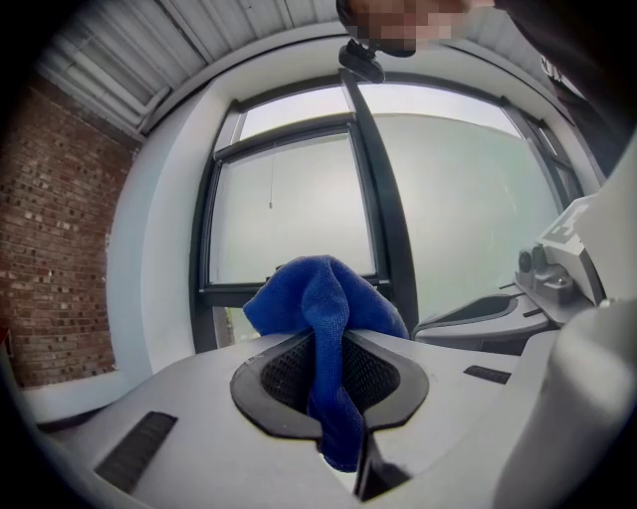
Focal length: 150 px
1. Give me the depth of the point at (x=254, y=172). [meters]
0.695 meters
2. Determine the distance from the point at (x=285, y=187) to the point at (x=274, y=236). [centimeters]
23.4 centimeters
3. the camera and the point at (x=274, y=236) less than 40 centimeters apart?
No
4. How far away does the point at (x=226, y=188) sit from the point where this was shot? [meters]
0.719 meters
